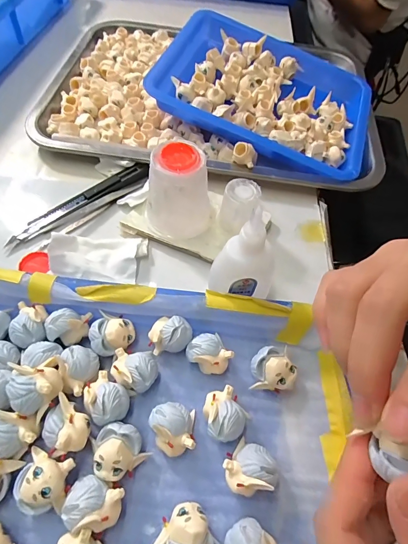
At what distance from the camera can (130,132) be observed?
335 mm

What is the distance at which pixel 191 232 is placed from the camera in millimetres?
279

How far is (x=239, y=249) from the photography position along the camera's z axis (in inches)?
7.93

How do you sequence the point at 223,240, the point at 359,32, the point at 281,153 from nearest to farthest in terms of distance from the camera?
the point at 223,240
the point at 281,153
the point at 359,32

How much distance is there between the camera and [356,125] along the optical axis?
0.355m

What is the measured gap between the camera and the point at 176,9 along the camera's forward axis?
0.538 m

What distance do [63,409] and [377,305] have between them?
167mm

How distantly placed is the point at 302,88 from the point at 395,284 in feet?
1.174

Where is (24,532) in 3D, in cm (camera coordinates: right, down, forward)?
(-9.3, 13.5, 17.5)

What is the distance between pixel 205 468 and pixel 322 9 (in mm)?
1001

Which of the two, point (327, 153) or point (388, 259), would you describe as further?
point (327, 153)

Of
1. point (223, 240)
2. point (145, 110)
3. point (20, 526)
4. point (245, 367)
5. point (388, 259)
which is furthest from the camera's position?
point (145, 110)

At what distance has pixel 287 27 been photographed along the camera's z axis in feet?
1.806

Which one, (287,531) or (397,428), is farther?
(287,531)

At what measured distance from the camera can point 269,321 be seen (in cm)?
22.7

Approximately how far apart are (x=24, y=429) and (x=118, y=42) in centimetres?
44.3

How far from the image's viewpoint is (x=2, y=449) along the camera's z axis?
180mm

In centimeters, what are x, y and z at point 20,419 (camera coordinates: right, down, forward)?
(-10.1, 8.2, 18.6)

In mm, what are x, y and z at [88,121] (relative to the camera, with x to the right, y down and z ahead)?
(-116, -151, 340)

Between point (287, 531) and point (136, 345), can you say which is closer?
point (287, 531)

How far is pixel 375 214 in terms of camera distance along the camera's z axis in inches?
19.66

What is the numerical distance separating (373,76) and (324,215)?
0.862 metres

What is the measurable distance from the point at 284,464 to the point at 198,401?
0.062 metres
